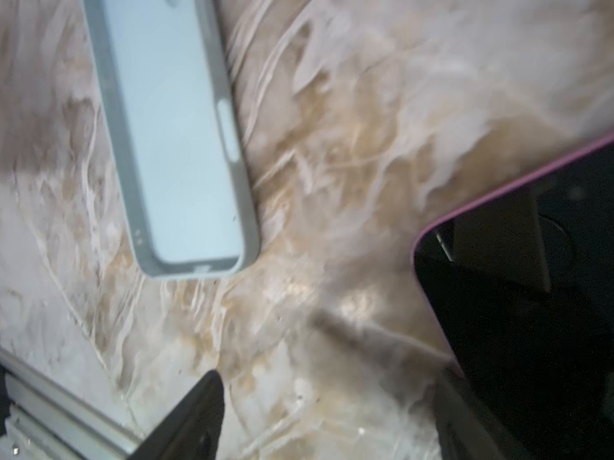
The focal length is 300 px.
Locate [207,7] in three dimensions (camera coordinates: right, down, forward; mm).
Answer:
(-37, -79, 113)

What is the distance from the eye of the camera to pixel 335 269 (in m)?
0.110

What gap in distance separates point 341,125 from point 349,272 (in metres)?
0.048

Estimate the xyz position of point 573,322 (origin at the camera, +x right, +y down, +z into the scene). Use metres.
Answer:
(0.070, 0.023, 0.074)

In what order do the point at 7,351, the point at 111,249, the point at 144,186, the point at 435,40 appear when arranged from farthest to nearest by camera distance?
the point at 7,351
the point at 111,249
the point at 144,186
the point at 435,40

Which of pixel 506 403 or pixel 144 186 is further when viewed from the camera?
pixel 144 186

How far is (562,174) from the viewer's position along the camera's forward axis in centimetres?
7.0

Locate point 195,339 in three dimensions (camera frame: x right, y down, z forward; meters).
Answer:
(-0.055, 0.051, 0.158)

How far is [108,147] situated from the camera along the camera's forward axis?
17.2 centimetres

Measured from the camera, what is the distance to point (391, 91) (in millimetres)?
89

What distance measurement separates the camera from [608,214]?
67 millimetres

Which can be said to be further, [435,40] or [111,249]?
[111,249]

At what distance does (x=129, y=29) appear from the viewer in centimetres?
14.7

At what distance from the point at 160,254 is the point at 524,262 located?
0.518ft

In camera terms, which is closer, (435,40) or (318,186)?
(435,40)

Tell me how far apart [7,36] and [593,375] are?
1.131 ft

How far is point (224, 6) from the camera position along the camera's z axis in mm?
117

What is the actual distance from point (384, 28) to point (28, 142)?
0.820 feet

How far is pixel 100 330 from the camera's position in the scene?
20.7 cm

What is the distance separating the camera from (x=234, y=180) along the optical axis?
4.62 inches

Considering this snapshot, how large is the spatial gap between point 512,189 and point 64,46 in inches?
9.32

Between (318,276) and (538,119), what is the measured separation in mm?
82

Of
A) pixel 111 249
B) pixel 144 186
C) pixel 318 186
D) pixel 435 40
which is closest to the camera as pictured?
pixel 435 40
